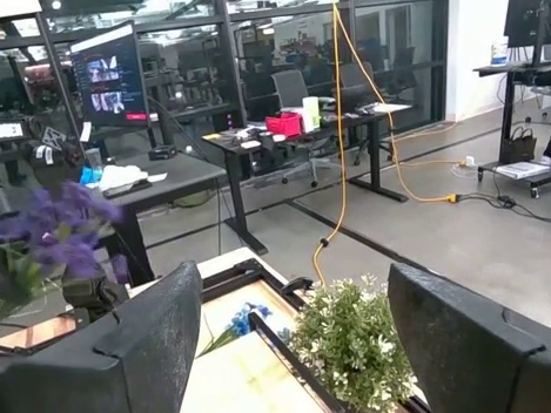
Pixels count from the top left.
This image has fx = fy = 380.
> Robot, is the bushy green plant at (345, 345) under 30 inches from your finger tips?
yes
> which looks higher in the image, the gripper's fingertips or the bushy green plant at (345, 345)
the gripper's fingertips
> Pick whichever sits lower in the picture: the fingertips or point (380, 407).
point (380, 407)
